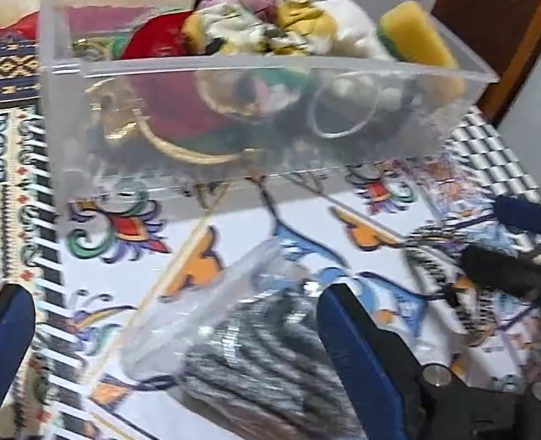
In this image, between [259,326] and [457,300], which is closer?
[259,326]

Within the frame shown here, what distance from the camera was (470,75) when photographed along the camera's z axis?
0.214 metres

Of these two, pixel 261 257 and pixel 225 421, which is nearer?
pixel 225 421

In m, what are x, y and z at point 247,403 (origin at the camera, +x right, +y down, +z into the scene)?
(-0.006, 0.068, 0.146)

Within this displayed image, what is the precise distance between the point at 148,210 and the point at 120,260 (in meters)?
0.029

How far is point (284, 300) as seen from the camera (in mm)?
175

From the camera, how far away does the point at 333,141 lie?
21.7 centimetres

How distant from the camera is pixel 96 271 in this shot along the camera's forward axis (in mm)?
158

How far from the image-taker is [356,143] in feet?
0.744

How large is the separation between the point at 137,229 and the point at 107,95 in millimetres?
67

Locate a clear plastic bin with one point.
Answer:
(265, 121)

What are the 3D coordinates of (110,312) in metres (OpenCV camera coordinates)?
(-0.060, 0.037, 0.150)

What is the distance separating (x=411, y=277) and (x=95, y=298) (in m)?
0.152

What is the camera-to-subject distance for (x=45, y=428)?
0.116 metres

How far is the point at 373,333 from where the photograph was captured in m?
0.096

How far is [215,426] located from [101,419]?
0.041 m

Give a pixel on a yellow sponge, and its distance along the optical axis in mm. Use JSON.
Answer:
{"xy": [414, 32], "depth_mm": 214}

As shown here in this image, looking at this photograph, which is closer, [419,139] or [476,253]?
[476,253]

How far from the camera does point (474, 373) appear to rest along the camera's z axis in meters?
0.183
